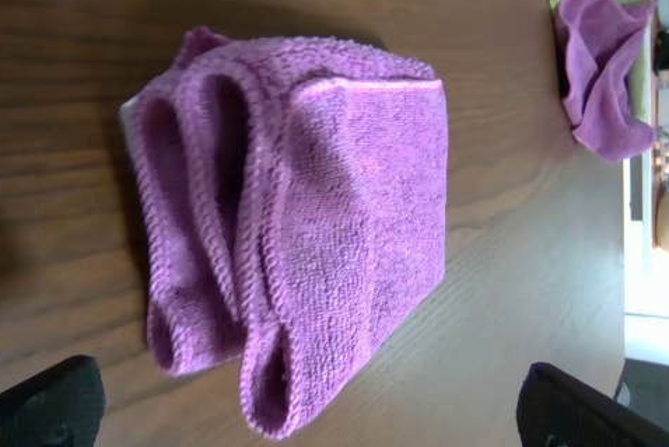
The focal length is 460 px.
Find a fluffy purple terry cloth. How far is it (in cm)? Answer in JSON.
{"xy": [286, 128], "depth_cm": 11.5}
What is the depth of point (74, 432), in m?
0.086
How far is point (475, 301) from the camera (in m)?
0.328
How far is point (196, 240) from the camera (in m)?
0.130
